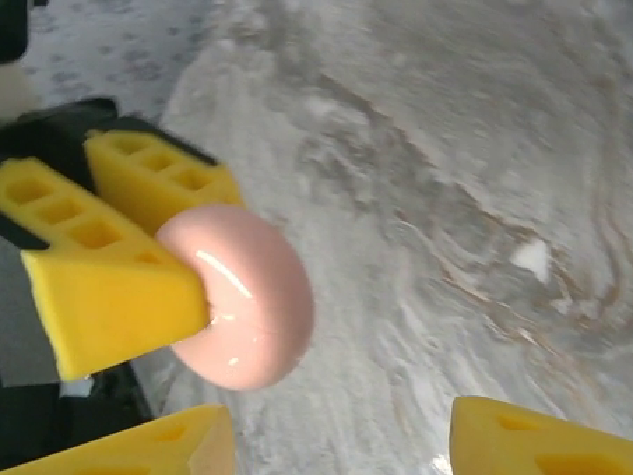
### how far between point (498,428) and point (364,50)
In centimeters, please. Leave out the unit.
36.9

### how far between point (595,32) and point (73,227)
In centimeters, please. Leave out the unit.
26.2

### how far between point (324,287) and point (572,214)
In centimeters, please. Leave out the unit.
17.2

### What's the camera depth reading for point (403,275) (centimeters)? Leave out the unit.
32.5

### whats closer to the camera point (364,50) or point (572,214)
point (572,214)

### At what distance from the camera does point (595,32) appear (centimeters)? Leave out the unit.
26.7

